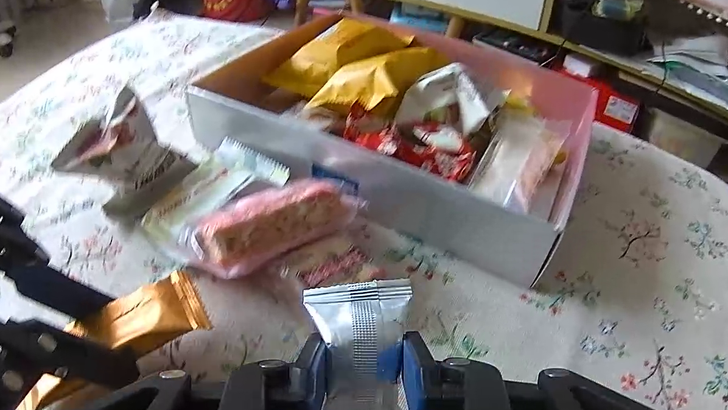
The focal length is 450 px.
Operator: If an editor dragged the two together until they overlapped, respecting occlusion by depth, which of the packet at (358,320) or the pink snack pack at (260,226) would get covered?
Robot: The pink snack pack
Operator: With depth measured from the camera, does `depth(the packet at (358,320)) > depth(the pink snack pack)` hold?
Robot: No
